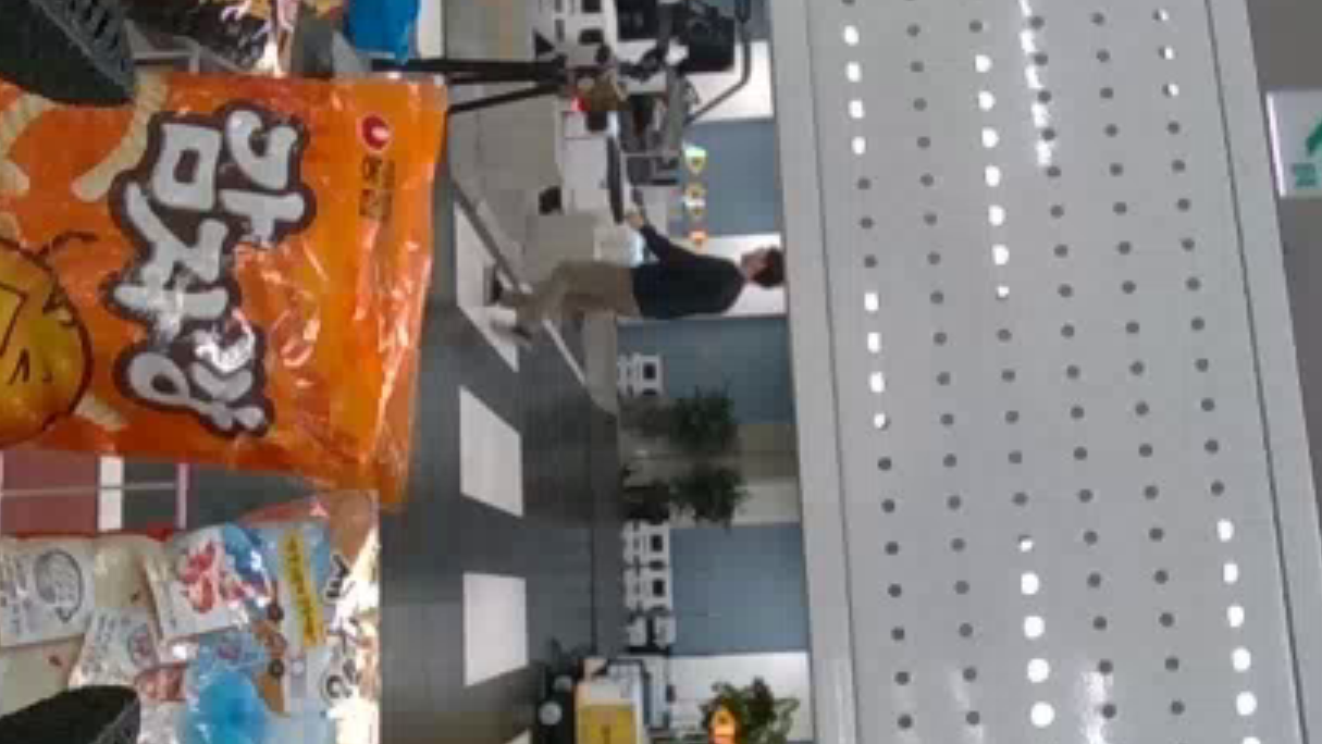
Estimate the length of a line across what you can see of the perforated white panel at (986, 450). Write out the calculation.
True size: about 18.8 cm
Edge pixels: (802, 469), (1303, 418)
Size in the image = sqrt((1303 - 802)^2 + (469 - 418)^2) = 504 px
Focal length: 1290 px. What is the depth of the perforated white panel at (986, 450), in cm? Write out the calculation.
Depth = focal length * true size / size in the image = 1290 * 18.8 / 504 = 48.1 cm
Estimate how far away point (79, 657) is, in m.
0.415
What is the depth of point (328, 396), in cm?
48.1
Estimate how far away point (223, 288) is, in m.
0.459
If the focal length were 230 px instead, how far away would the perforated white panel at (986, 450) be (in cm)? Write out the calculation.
Depth = focal length * true size / size in the image = 230 * 18.8 / 504 = 8.6 cm
